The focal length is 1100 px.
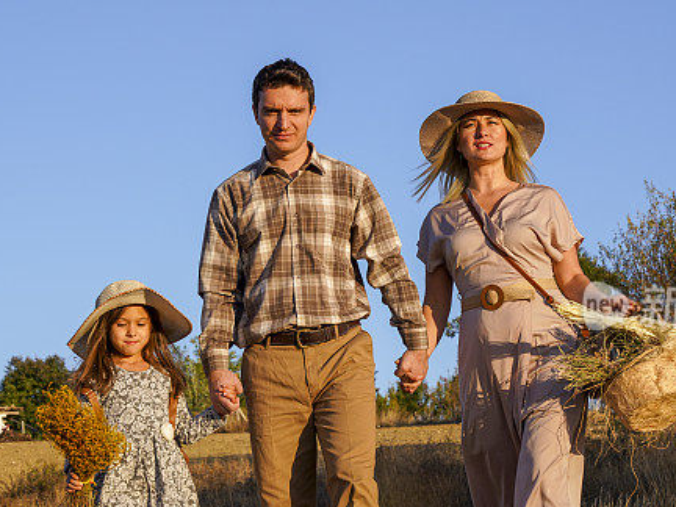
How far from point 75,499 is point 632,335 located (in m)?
2.71

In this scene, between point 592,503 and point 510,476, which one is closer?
point 510,476

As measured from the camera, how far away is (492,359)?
4910mm

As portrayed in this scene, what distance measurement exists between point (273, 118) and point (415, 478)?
1708 cm

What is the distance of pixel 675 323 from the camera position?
4.75m

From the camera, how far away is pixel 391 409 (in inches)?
1762

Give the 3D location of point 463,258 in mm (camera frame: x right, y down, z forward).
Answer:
(578, 26, 5099)

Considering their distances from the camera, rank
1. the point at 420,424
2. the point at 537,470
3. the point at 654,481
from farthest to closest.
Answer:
1. the point at 420,424
2. the point at 654,481
3. the point at 537,470

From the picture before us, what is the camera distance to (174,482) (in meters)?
5.40

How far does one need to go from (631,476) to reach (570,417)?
1533 cm

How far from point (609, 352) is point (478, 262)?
75 cm

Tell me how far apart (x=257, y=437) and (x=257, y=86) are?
64.9 inches

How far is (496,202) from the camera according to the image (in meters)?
5.19

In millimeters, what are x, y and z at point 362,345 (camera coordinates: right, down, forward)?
(110, 418, 5023)

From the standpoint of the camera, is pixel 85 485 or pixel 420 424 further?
pixel 420 424

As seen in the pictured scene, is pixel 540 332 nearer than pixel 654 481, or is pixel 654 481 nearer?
pixel 540 332

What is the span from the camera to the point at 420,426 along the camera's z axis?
3426 centimetres

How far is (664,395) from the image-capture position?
4.47 m

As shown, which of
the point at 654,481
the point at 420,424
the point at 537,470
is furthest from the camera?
the point at 420,424

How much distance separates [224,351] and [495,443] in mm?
1310

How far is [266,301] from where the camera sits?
5.03m

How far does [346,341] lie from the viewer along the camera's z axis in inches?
197

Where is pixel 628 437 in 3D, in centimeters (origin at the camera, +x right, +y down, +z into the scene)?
(133, 85, 508)
